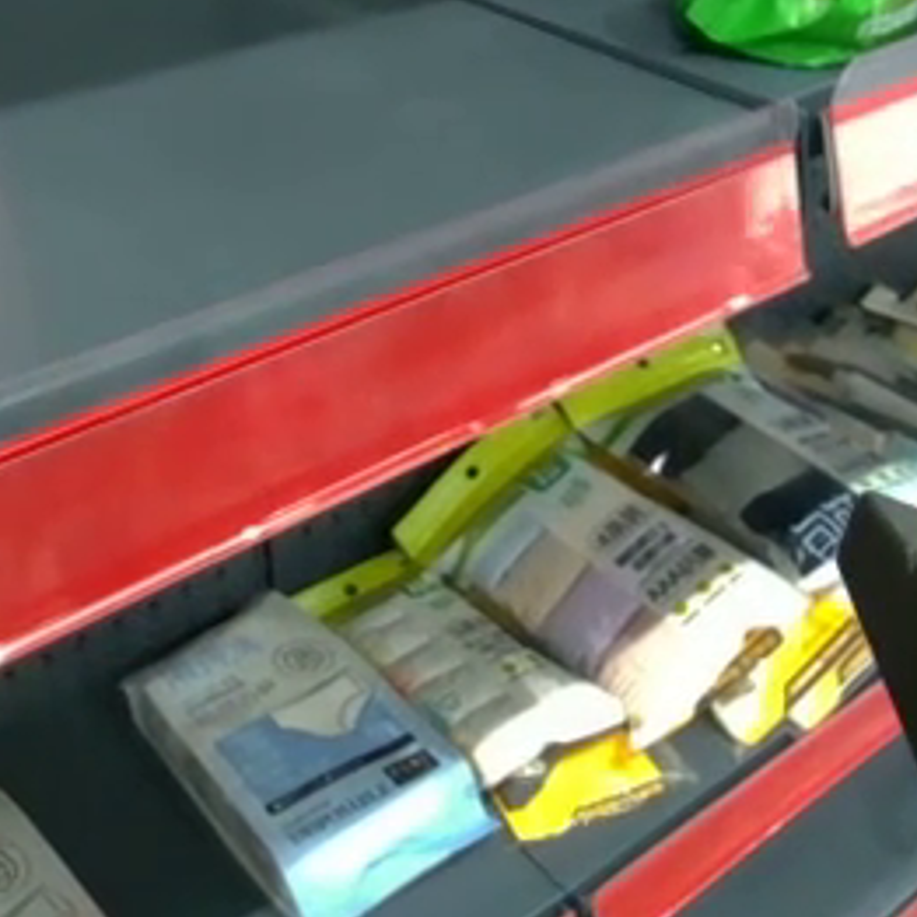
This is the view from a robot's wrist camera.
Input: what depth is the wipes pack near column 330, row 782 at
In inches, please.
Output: 24.6
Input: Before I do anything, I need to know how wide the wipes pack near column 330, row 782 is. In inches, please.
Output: 5.1
